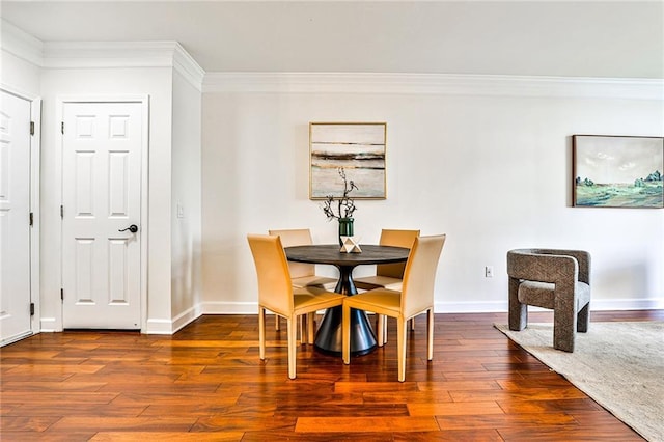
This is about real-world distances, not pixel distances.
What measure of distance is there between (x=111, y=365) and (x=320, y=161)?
2453 millimetres

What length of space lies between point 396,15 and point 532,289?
2.35 metres

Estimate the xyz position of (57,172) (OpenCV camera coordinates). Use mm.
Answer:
(-2346, -412, 2996)

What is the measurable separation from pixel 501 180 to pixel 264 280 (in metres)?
2.76

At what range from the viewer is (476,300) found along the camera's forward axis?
3.72 m

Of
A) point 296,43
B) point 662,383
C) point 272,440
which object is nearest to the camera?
point 272,440

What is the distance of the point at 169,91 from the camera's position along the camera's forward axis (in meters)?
3.01

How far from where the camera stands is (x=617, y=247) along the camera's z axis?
3.77 m

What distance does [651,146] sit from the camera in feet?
12.3

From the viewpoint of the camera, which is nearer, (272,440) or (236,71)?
(272,440)

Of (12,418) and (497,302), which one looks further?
(497,302)

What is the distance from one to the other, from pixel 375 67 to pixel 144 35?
6.66 feet

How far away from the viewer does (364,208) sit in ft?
12.1

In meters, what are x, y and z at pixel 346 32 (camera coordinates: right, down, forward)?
(0.11, -1.48, 2.76)

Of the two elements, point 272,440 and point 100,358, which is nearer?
point 272,440

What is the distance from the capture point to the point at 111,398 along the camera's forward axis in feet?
6.33

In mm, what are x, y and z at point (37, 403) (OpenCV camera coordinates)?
(-1580, 978, 1883)

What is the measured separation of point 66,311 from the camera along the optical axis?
119 inches

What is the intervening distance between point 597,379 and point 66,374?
3.31m

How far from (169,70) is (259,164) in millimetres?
1154

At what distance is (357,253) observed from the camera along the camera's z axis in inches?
101

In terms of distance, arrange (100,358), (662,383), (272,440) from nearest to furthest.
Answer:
(272,440) → (662,383) → (100,358)

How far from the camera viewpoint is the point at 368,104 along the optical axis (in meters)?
3.67
